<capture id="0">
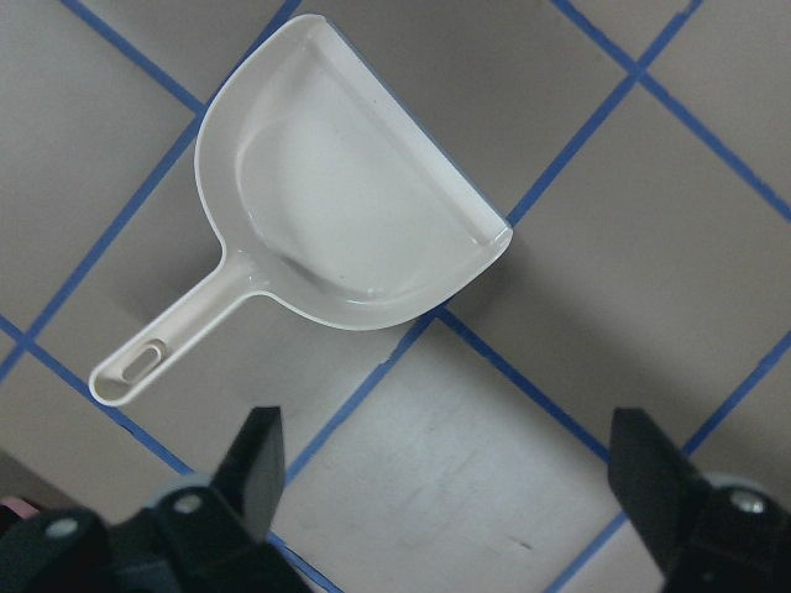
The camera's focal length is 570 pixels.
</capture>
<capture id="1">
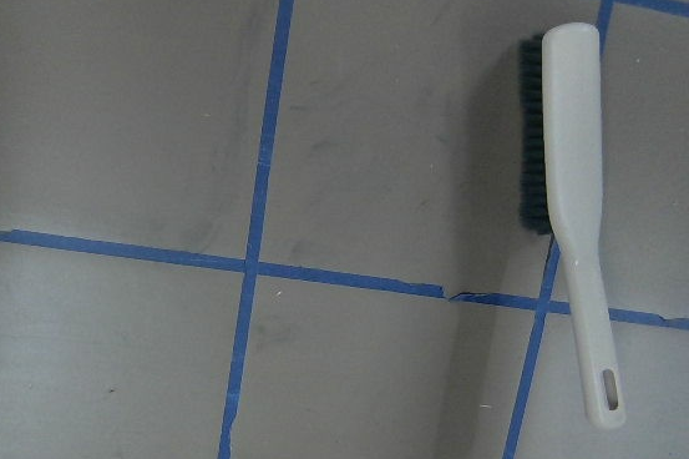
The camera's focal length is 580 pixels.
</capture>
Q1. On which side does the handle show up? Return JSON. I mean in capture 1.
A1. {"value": "right"}

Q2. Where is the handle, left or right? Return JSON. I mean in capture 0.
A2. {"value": "left"}

